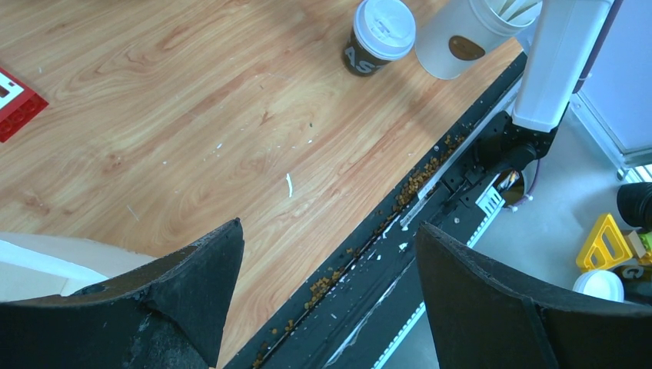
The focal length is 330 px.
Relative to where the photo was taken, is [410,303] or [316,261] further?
[410,303]

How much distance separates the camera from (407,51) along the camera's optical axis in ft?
1.47

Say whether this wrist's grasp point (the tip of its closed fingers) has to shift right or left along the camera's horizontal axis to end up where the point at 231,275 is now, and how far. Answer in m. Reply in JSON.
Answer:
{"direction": "left", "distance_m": 0.038}

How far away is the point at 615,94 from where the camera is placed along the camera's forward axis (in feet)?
2.15

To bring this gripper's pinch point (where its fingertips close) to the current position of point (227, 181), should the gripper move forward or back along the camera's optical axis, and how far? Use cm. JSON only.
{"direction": "forward", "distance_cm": 29.0}

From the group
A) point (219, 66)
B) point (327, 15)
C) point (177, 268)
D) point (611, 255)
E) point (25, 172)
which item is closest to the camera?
point (177, 268)

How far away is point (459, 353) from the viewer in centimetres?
9.8

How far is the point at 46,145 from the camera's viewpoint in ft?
1.25

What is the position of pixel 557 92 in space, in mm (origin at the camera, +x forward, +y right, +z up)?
(384, 263, 111)

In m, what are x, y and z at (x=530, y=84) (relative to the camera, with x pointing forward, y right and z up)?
(0.396, 0.238, 0.124)

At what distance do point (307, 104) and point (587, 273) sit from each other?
22.49 inches

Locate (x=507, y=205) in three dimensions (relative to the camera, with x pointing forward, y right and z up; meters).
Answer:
(0.582, 0.309, -0.032)

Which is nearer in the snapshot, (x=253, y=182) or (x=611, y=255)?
(x=253, y=182)

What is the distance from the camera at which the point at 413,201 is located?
52.7cm

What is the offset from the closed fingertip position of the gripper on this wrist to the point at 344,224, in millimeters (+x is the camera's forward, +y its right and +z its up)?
(332, 20, -36)

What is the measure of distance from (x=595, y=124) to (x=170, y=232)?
0.82 metres

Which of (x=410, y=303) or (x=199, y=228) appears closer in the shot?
(x=199, y=228)

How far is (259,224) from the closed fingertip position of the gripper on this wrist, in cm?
31.0

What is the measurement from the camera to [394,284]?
48.8 cm

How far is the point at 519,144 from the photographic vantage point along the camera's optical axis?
0.46m

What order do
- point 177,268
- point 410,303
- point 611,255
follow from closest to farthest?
point 177,268
point 410,303
point 611,255

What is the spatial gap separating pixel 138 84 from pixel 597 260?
0.81m

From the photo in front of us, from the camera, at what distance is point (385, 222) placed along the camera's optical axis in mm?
511

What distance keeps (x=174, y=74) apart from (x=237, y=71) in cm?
8.1

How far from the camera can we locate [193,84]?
444 millimetres

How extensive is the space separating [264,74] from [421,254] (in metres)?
0.41

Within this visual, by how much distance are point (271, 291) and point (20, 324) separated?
1.343ft
